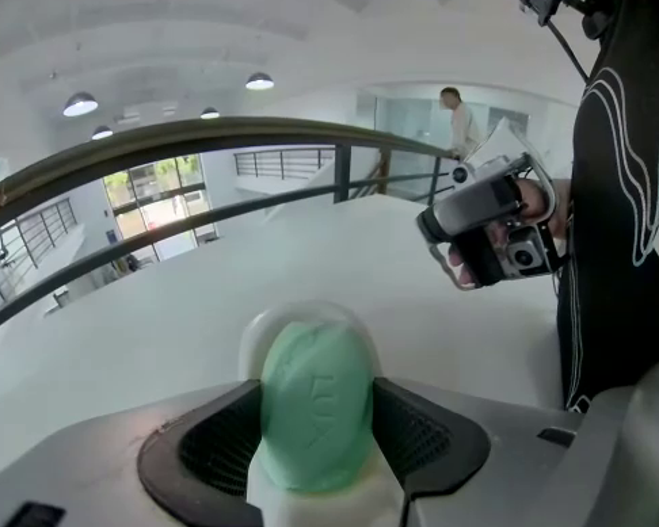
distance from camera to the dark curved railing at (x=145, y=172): 479.9 centimeters
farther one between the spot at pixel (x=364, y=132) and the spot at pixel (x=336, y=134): the spot at pixel (x=364, y=132)
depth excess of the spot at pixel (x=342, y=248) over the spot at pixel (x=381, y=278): 9.3 centimeters
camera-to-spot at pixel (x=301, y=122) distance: 53.8 centimeters
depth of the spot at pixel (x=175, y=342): 19.2 centimeters
